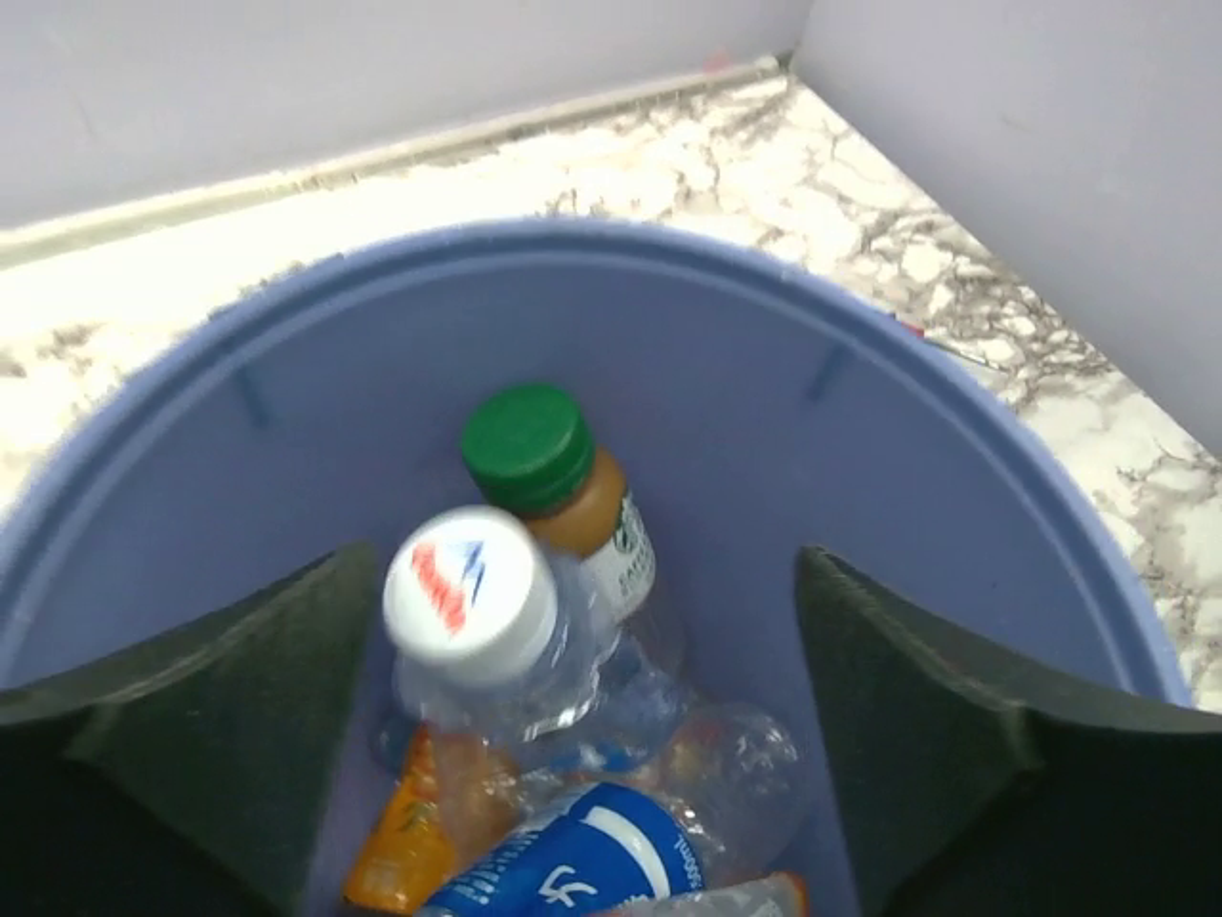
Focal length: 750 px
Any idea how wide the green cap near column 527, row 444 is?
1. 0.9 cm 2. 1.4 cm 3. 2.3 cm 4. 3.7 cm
4

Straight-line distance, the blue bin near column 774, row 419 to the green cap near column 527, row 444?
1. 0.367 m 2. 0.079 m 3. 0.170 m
2

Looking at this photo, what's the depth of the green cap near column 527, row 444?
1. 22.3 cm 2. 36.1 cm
1

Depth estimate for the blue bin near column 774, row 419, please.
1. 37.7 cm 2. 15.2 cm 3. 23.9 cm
3

